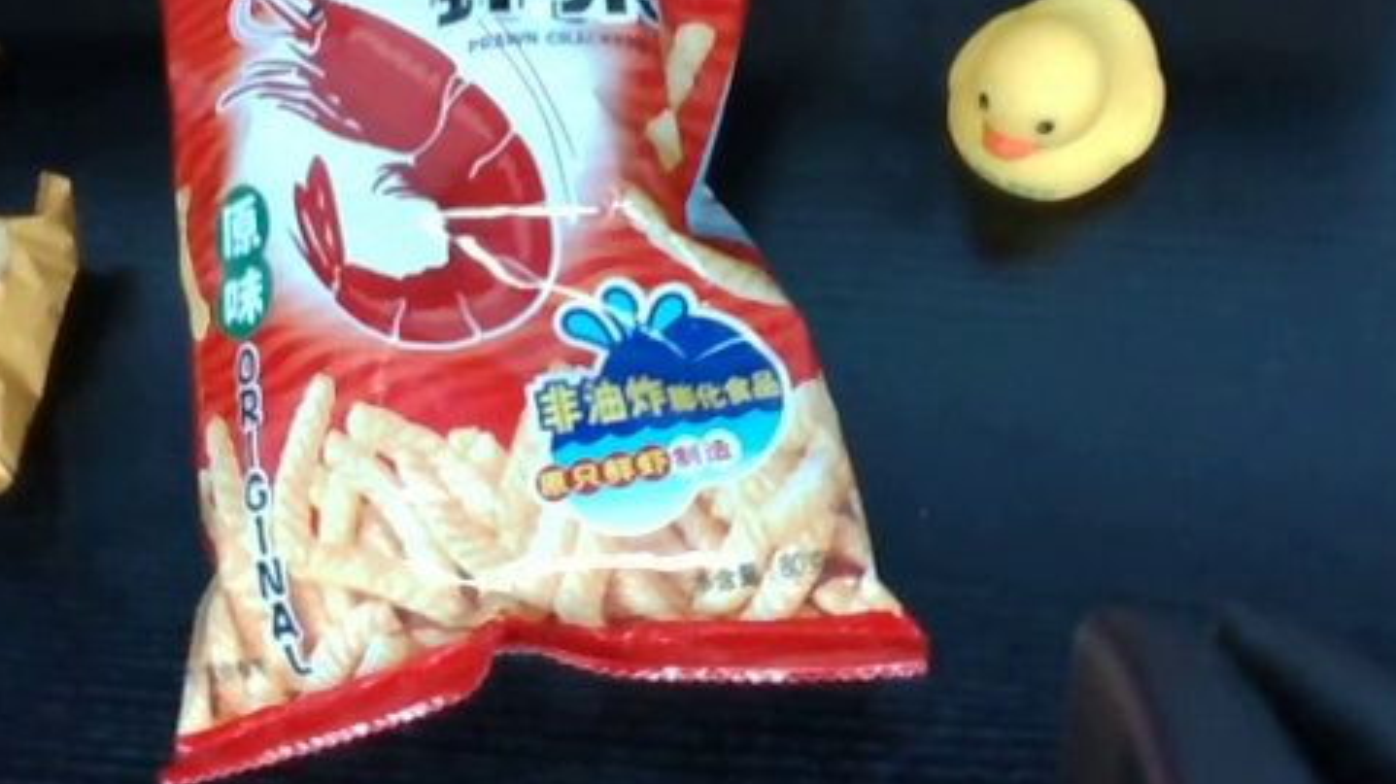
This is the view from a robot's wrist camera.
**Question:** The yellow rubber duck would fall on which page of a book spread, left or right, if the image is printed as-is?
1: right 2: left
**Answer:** 1

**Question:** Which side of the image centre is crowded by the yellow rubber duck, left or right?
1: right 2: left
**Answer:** 1

